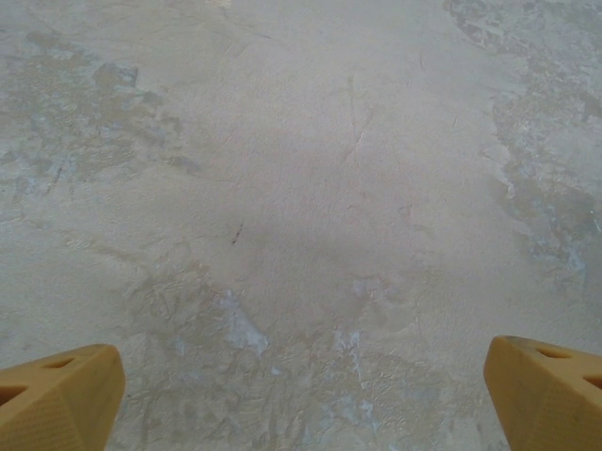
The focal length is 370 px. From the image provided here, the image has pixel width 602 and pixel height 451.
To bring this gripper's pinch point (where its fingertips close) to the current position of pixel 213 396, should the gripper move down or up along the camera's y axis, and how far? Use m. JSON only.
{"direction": "down", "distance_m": 0.044}

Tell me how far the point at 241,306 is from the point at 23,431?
0.398 ft

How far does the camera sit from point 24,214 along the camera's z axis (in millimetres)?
182

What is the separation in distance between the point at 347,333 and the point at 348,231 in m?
0.059

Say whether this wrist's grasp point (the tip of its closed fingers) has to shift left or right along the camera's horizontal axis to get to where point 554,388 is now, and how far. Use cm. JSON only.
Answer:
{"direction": "right", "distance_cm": 4.7}

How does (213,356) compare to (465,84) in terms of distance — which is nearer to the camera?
(213,356)

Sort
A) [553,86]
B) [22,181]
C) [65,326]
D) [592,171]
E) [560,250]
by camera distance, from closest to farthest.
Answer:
[65,326] < [22,181] < [560,250] < [592,171] < [553,86]

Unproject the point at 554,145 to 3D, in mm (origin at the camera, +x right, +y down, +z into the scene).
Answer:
(209, -63, 295)

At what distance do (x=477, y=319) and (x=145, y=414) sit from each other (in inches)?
7.04

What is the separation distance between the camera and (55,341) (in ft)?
0.526

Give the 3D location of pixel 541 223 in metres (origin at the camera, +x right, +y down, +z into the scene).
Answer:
(0.171, 0.000, 0.254)

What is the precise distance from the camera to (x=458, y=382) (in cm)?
19.0

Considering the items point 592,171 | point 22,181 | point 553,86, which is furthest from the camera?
point 553,86

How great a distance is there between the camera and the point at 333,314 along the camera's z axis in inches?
7.59

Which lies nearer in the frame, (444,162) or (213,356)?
(213,356)

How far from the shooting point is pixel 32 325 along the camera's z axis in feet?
0.529

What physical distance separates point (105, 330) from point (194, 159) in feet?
0.342

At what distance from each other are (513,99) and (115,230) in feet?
1.064

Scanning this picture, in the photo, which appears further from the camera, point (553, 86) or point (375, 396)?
point (553, 86)

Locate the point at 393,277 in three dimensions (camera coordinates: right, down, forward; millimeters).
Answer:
(55, 31, 210)

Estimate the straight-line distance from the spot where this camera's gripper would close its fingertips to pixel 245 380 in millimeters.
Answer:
89

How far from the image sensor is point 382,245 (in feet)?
0.715

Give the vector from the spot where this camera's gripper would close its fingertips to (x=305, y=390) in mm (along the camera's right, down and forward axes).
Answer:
(3, 45, 80)

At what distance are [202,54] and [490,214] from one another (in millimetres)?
228

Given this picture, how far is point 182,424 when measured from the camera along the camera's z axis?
0.514ft

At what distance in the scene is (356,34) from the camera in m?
0.305

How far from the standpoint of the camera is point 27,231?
17.9 cm
